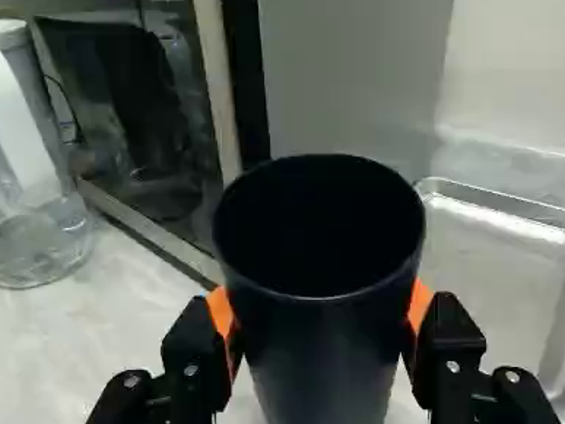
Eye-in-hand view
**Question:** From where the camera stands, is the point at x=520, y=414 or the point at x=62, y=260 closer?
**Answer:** The point at x=520, y=414, I think.

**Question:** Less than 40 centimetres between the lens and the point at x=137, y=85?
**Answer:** Yes

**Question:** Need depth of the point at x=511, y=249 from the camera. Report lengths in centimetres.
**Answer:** Around 41.8 centimetres.

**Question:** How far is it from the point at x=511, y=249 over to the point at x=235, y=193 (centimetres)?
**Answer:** Somewhere around 41.8 centimetres.

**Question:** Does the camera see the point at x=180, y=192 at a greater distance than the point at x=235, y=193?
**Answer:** Yes

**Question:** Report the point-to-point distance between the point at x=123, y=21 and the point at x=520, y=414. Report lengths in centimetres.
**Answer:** Close to 32.8 centimetres.

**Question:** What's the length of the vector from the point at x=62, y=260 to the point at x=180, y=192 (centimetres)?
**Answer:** The distance is about 20.2 centimetres.

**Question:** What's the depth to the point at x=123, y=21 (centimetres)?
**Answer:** Roughly 27.3 centimetres from the viewpoint.

